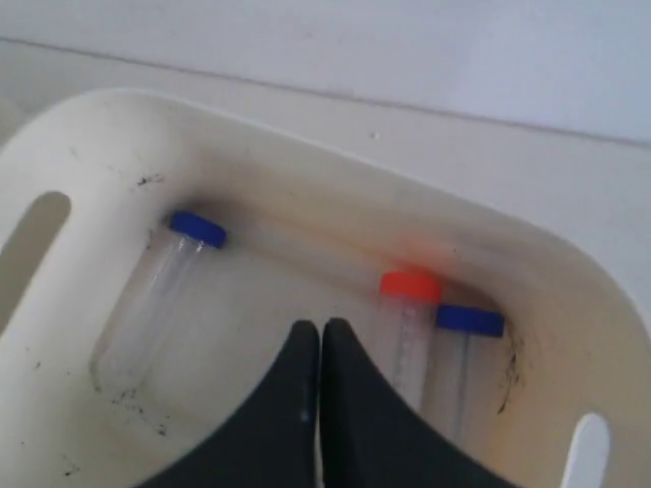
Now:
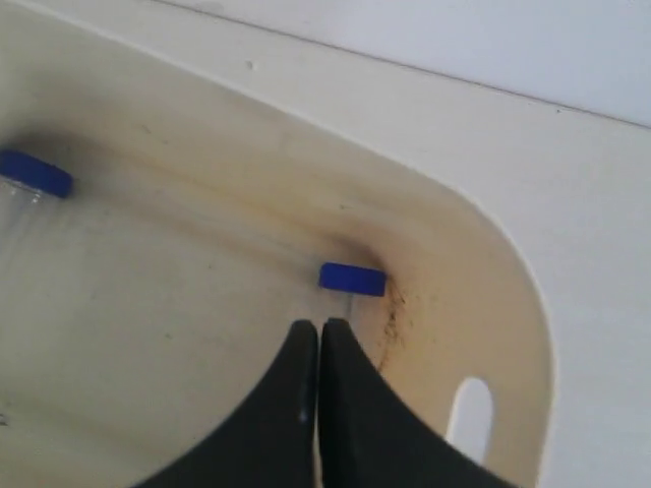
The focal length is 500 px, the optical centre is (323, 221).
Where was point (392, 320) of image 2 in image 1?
[512, 362]
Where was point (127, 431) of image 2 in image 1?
hidden
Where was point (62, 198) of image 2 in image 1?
[217, 248]
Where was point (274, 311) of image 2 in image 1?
[394, 350]
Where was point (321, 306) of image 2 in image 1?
[440, 347]
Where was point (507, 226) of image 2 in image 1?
[634, 270]
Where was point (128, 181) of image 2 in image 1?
[269, 233]
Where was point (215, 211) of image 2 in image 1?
[340, 258]
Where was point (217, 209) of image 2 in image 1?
[341, 256]
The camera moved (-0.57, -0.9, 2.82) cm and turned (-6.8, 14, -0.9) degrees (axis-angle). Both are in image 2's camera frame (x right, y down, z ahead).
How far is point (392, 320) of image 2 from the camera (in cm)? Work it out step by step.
In image 1: (512, 362)
Lens distortion: small
With the camera's turn undone = (512, 362) rotated by (6.8, -14, 0.9) degrees = (377, 295)
Parallax in y = 295 - 320 = -25 px
Pixels from centre = 295 - 221 = 74 px
Depth = (focal length * move down - pixels from centre * move ahead) / parallax = (500 * (-0.9) - 74 * 2.82) / (-25) = (-450 - 208.68) / (-25) = -658.68 / (-25) = 26.3 cm
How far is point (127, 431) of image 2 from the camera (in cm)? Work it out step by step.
In image 1: hidden, so can't triangulate
Estimated depth ~ 25.1 cm
